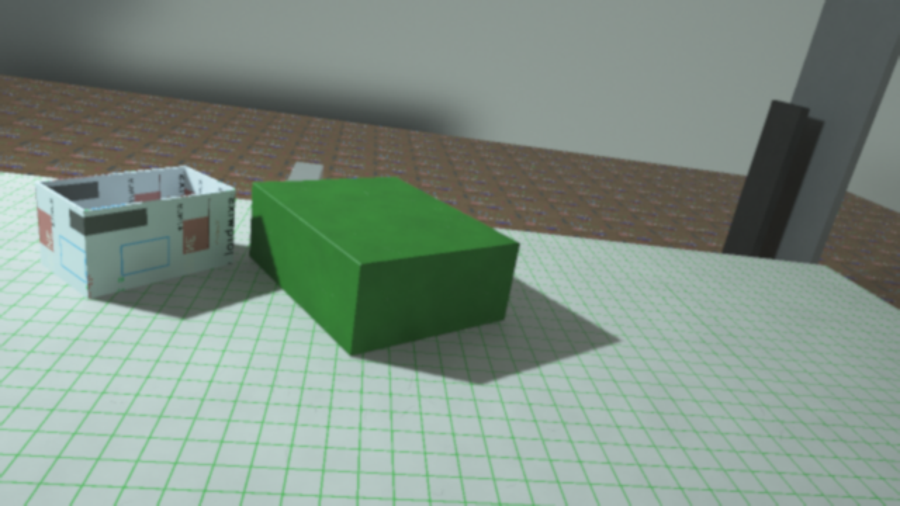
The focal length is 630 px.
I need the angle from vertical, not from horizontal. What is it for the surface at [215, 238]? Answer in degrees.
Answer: 0
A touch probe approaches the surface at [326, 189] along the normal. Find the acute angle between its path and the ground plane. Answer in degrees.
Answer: 90
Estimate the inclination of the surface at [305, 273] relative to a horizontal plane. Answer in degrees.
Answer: 90
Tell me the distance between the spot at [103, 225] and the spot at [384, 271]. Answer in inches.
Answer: 10.1
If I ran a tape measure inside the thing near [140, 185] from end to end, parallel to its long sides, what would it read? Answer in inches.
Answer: 5.9
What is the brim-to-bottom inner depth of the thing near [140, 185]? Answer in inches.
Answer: 3.3
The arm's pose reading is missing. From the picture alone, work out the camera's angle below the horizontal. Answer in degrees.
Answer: 21
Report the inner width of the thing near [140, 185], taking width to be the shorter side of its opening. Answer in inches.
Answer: 3.5
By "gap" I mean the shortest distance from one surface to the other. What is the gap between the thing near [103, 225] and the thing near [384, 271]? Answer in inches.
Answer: 0.9
